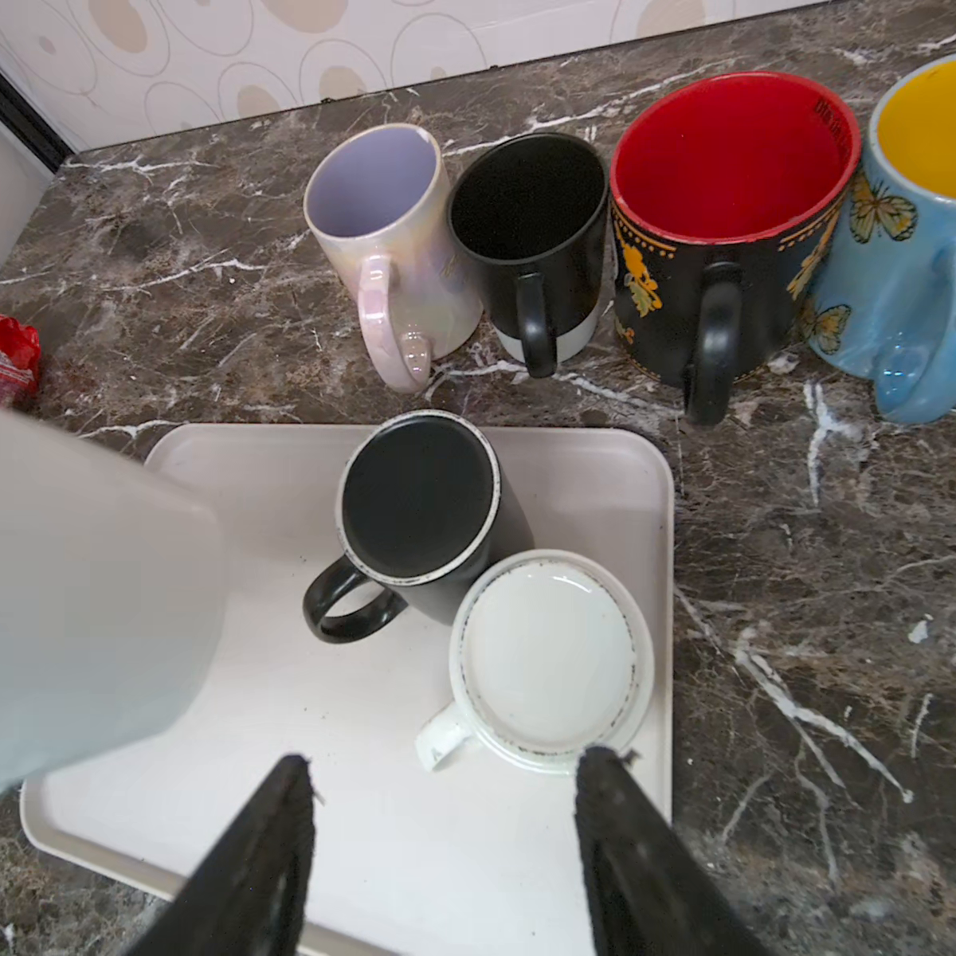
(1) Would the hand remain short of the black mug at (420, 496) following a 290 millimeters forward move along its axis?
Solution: no
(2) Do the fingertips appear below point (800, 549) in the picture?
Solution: yes
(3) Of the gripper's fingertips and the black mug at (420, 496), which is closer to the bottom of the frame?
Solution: the gripper's fingertips
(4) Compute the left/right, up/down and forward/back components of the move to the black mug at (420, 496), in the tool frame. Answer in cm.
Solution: left 0.9 centimeters, down 2.9 centimeters, forward 14.8 centimeters
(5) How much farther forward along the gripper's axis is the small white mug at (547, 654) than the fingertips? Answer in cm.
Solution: about 9.7 centimeters
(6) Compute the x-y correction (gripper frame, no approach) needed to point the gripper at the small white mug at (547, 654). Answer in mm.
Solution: right 42 millimeters, down 68 millimeters
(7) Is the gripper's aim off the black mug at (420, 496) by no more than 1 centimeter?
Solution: no
